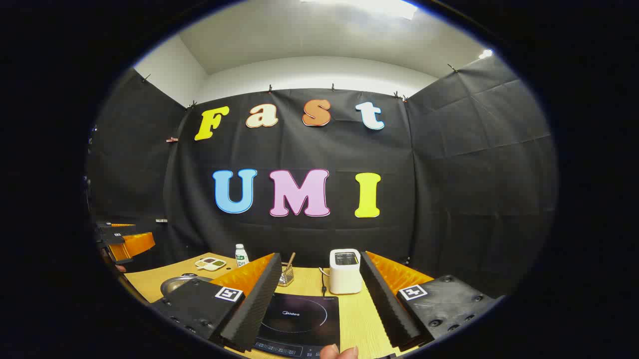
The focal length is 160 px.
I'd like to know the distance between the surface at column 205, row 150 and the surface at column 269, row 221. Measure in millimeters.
That's roughly 773 mm.
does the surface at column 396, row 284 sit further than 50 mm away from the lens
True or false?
true
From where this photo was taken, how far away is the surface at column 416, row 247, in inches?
Estimated at 36.0 in.
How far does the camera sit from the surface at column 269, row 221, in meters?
0.961 m, roughly.
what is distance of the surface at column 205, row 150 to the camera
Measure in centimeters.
Somewhere near 95.6 cm.
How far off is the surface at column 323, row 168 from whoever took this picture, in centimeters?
Estimated at 101.7 cm.
